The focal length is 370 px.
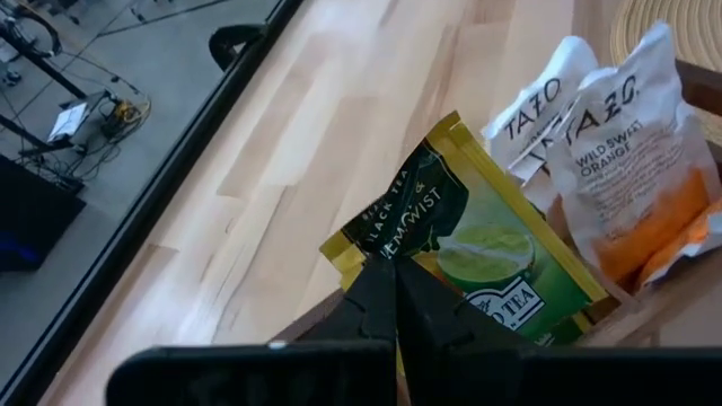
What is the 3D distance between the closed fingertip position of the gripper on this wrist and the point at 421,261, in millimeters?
9

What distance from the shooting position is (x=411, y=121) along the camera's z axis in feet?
0.903

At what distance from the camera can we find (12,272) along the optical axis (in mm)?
2174

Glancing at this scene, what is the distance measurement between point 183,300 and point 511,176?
240 mm

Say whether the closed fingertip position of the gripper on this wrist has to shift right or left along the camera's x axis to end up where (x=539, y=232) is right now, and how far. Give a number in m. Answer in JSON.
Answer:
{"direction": "right", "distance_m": 0.043}

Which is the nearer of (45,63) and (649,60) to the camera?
(649,60)

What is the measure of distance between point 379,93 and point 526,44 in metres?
0.118

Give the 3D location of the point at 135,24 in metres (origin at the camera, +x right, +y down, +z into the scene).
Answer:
(-2.539, -2.029, 4.023)

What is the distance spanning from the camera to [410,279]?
0.282ft

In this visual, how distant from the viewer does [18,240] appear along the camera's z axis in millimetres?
2053

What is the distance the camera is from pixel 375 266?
0.311ft

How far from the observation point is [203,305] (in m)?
0.255

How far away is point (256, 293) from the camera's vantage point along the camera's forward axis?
9.54 inches

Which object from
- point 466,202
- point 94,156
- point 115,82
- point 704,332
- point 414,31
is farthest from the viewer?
point 115,82

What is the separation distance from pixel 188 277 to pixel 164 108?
282.6 centimetres

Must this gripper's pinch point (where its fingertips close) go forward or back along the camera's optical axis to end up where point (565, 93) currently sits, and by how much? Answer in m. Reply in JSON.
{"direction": "forward", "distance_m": 0.032}

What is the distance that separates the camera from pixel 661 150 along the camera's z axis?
0.387 ft

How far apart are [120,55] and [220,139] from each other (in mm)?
4243

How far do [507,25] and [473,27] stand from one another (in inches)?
1.11

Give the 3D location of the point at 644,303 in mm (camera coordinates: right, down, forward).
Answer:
(87, 30, 111)

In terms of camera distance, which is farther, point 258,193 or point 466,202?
point 258,193

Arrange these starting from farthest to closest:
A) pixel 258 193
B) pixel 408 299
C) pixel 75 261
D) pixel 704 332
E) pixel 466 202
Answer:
pixel 75 261, pixel 258 193, pixel 704 332, pixel 466 202, pixel 408 299

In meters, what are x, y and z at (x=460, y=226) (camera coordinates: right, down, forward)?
(0.030, 0.006, 0.111)

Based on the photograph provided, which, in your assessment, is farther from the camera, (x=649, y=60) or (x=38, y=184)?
(x=38, y=184)

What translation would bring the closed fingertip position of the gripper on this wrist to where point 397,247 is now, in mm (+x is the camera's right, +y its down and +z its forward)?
(0, -6, 5)

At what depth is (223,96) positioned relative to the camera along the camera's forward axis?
38.8 cm

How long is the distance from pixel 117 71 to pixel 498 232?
4225mm
